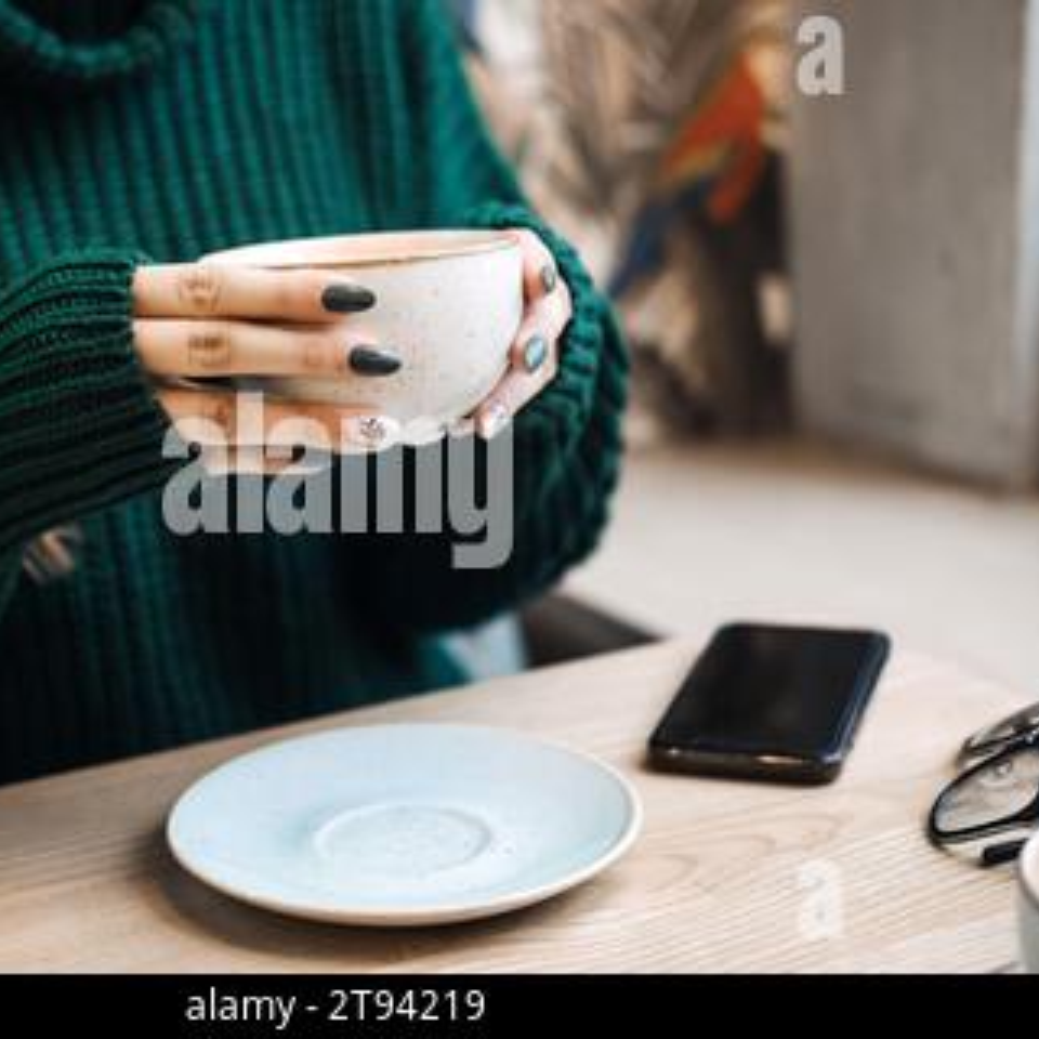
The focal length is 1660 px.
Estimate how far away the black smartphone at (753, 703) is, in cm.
71.6
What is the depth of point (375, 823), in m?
0.63
